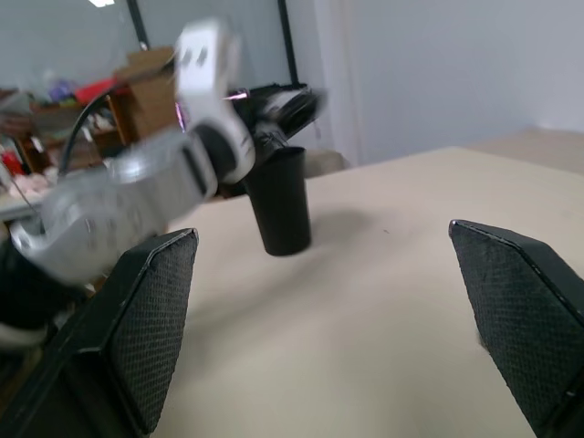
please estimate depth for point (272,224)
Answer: About 15.7 inches from the camera.
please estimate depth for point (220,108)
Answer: About 10.5 inches from the camera.
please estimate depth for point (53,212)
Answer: About 8.6 inches from the camera.
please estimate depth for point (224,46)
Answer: About 10.3 inches from the camera.
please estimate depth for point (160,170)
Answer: About 9.4 inches from the camera.
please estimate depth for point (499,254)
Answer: About 3.1 inches from the camera.
